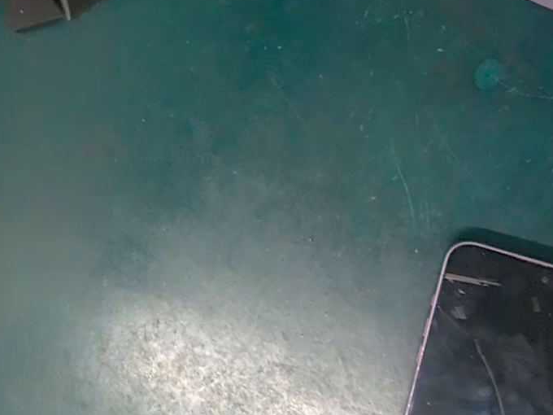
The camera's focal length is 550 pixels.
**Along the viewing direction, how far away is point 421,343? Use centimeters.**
Around 33 centimeters.

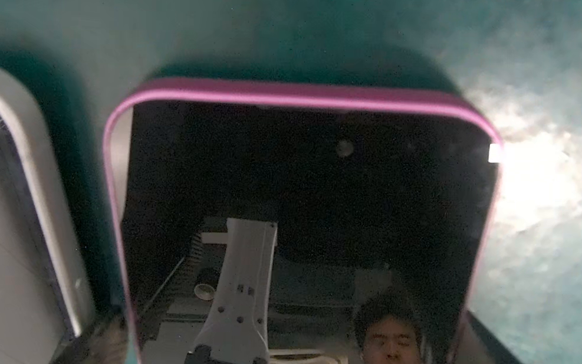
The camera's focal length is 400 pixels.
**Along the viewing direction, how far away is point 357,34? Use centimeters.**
Around 7 centimeters.

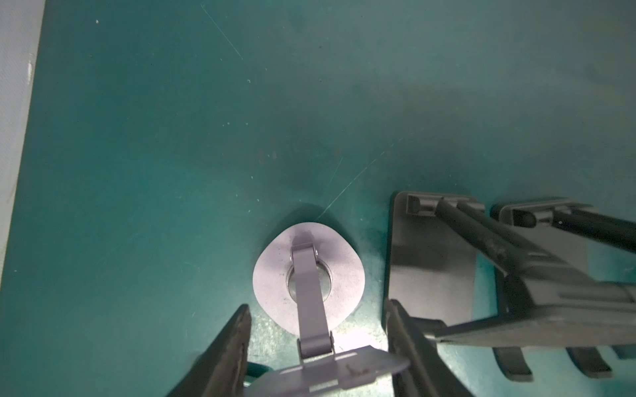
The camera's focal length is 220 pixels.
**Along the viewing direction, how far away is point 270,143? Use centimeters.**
Around 19 centimeters.

